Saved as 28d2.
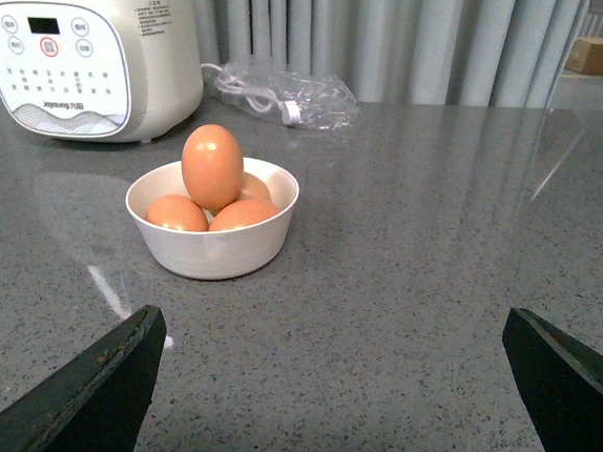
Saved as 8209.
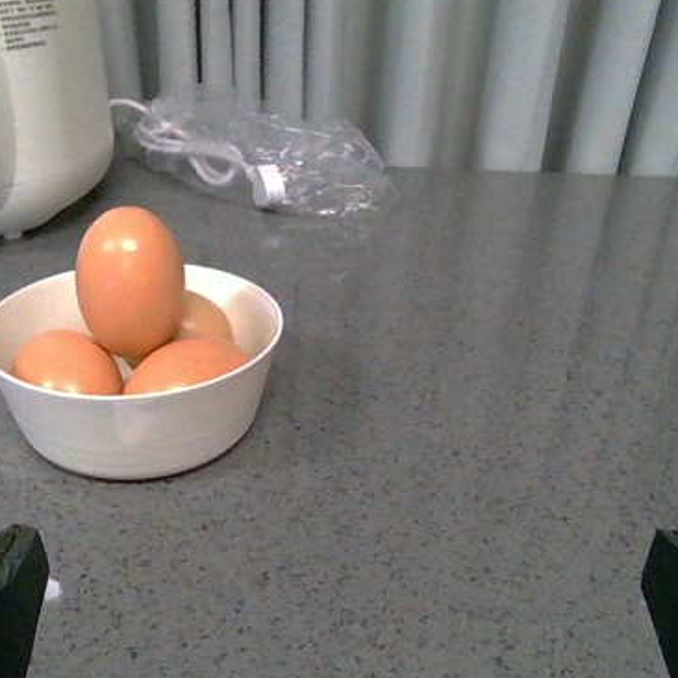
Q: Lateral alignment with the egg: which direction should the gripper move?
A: left
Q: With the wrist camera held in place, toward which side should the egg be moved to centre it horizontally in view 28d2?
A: right
